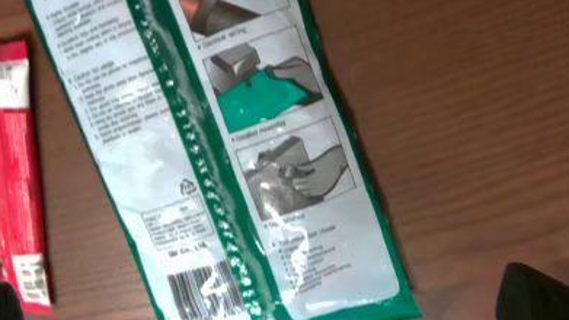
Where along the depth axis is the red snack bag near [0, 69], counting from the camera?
245 millimetres

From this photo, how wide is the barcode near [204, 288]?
35 millimetres

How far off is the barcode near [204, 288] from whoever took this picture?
253 millimetres

